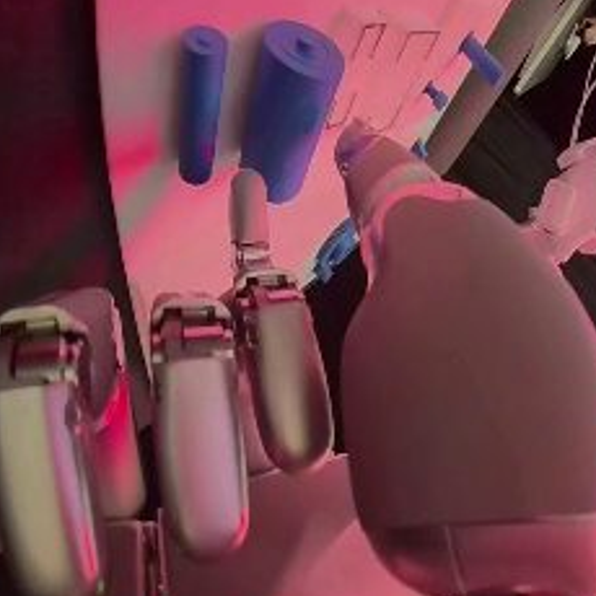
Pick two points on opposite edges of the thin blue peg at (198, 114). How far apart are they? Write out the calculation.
Real size ≈ 4.9 cm
Edge pixels: (191, 182), (207, 27)
Size in the image = √((207 - 191)² + (182 - 27)²) = 156 px
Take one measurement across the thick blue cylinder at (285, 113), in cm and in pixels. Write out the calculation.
Real size ≈ 3.1 cm
Edge pixels: (249, 102), (326, 125)
Size in the image = √((326 - 249)² + (125 - 102)²) = 80 px
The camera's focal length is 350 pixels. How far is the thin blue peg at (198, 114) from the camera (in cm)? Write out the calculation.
Depth = focal length · real size / size in the image = 350 · 4.9 / 156 = 11.0 cm
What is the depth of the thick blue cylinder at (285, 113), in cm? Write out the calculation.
Depth = focal length · real size / size in the image = 350 · 3.1 / 80 = 13.6 cm
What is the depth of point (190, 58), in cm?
9.5
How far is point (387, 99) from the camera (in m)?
0.21
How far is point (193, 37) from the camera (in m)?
0.10
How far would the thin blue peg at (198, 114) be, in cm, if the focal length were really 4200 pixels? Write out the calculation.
Depth = focal length · real size / size in the image = 4200 · 4.9 / 156 = 131.9 cm
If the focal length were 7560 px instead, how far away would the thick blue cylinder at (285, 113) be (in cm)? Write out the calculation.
Depth = focal length · real size / size in the image = 7560 · 3.1 / 80 = 292.9 cm
